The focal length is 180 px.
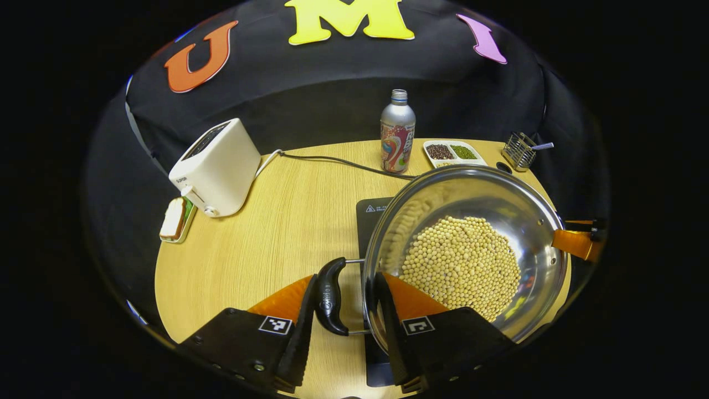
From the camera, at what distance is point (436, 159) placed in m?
0.34

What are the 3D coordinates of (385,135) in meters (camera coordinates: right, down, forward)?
(0.057, -0.130, 0.281)

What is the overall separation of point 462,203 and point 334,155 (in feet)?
1.02

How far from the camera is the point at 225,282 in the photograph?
0.23 m

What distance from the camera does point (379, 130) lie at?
0.51 m

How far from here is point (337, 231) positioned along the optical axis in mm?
286

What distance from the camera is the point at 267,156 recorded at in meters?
0.45

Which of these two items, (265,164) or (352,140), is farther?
(352,140)

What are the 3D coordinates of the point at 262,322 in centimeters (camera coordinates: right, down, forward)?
(-4.4, 6.7, 5.9)

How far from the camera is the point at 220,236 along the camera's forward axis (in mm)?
291

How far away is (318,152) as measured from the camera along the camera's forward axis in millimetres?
425

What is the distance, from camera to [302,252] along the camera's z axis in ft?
0.88

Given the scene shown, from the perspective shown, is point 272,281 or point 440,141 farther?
point 440,141

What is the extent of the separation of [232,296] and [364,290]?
26.2 centimetres

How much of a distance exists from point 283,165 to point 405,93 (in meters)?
0.33

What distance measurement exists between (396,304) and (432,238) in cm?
13.0

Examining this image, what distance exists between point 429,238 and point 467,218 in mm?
67

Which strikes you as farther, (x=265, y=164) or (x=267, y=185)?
(x=265, y=164)

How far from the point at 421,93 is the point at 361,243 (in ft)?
1.64

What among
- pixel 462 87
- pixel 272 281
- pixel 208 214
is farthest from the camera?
pixel 462 87

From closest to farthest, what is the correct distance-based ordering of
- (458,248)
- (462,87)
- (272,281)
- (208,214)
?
(458,248) < (272,281) < (208,214) < (462,87)

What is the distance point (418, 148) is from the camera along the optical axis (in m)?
0.40

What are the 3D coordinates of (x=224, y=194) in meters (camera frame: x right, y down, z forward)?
(-0.252, -0.018, 0.281)
